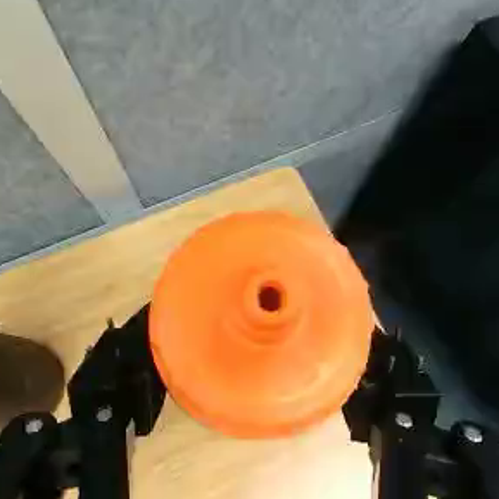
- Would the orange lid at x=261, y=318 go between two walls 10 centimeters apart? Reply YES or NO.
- YES
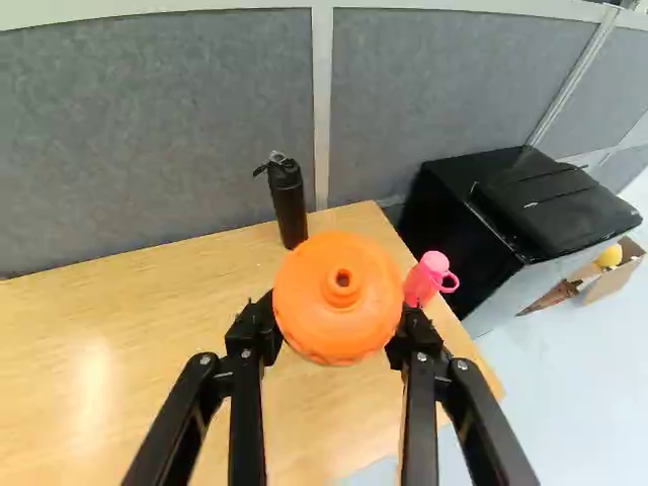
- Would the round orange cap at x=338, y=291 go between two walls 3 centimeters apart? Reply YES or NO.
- NO
